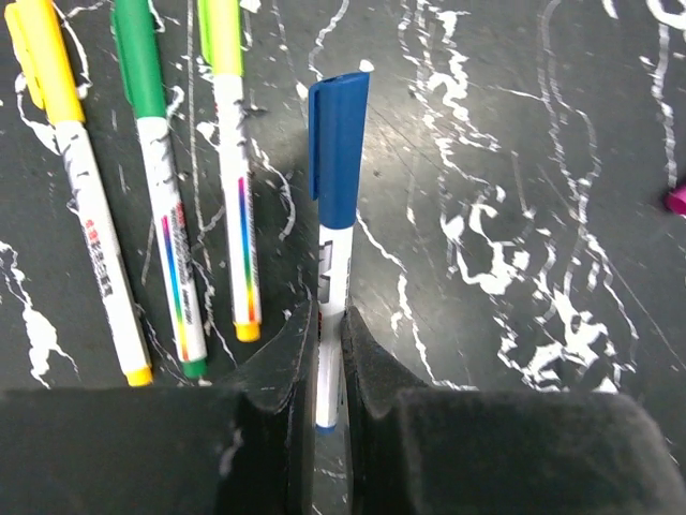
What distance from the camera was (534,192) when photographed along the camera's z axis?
178 mm

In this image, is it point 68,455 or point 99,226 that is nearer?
point 68,455

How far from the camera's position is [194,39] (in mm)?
155

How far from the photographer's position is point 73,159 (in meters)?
0.15

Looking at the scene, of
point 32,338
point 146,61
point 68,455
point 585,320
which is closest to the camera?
point 68,455

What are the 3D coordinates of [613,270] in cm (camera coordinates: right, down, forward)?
(12.5, 0.5, 18.7)

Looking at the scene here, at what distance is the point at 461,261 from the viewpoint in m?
0.18

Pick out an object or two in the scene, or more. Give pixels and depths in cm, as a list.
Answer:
- desk [515,129]: 17.2 cm
- blue-capped pen [333,259]: 12.4 cm

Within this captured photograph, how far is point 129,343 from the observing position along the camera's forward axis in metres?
0.16

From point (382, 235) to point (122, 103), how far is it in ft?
0.37

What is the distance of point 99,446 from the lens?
32 mm

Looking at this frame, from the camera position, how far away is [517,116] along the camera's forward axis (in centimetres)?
17.2

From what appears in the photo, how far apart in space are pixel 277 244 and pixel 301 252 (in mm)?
11

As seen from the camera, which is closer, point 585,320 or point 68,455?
point 68,455

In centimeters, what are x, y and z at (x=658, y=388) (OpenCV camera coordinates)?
(15.5, 6.2, 20.0)

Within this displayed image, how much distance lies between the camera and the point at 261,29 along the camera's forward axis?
0.16 meters

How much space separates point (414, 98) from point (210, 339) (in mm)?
128

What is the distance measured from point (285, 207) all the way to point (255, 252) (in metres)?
0.02
